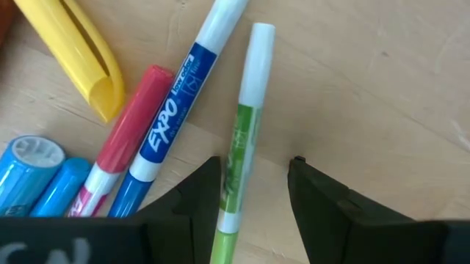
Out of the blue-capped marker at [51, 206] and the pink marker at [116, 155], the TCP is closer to the pink marker.
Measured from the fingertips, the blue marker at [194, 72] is 5.3 centimetres away.
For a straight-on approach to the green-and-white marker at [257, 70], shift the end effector 0.2 centimetres left and 4.6 centimetres up.
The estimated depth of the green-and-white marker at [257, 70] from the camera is 9.3 centimetres.
